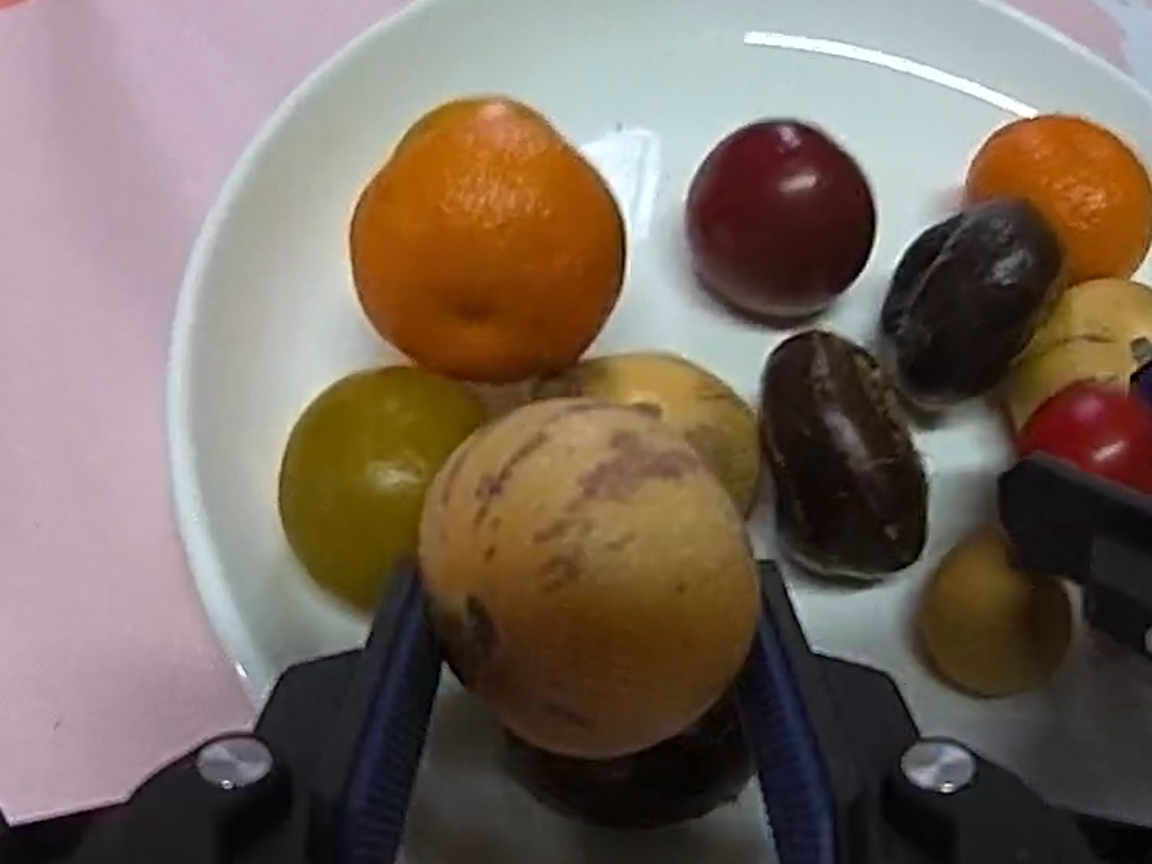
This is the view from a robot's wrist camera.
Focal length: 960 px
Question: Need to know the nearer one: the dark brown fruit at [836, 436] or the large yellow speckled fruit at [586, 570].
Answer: large yellow speckled fruit

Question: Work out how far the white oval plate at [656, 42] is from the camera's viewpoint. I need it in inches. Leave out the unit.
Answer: 9.6

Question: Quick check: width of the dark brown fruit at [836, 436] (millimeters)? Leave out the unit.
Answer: 25

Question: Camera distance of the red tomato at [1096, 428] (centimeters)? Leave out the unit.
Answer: 13.7

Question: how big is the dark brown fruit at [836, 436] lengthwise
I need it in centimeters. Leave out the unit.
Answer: 4.2

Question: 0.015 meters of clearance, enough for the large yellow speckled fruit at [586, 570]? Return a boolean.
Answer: false

